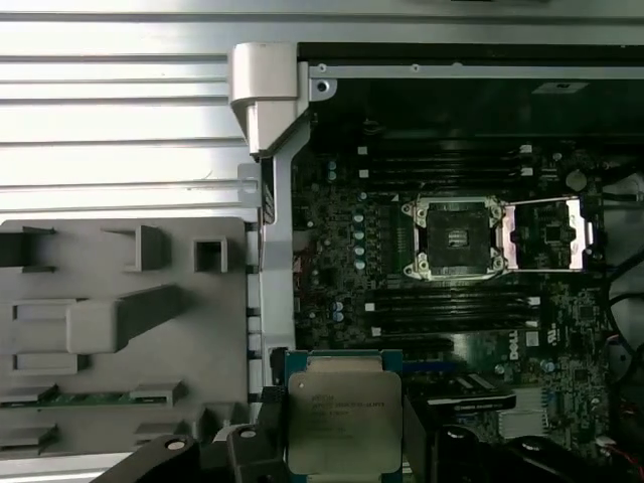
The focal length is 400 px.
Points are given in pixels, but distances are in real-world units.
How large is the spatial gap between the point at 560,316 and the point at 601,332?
4.2cm

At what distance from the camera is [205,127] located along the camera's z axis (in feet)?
1.225

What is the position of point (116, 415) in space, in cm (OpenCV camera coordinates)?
(-18.3, 15.2, 35.5)

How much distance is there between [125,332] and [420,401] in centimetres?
17.8

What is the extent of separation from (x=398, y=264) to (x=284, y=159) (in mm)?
177

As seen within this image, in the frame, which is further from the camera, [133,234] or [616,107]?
[133,234]

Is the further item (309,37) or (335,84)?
(309,37)

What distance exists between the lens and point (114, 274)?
35.8cm

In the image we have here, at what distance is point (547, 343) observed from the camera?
14.45 inches

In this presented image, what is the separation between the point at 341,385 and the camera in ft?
0.489

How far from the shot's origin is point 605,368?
1.217ft

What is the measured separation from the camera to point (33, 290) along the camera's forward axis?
0.353m

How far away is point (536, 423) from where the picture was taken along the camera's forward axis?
363 mm

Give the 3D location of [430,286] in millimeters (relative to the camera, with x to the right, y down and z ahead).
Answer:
(99, 37, 360)

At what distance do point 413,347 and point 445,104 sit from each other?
0.208m

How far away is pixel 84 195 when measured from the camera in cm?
36.6

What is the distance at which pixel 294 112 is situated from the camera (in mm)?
209

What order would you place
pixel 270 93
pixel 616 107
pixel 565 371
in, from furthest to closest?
pixel 565 371, pixel 616 107, pixel 270 93

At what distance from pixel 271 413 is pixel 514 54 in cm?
21.5

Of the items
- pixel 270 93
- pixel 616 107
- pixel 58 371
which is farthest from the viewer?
pixel 58 371

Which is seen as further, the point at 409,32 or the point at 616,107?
the point at 409,32

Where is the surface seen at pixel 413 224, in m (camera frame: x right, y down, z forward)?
(0.084, -0.019, 0.359)

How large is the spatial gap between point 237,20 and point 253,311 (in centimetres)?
27.6
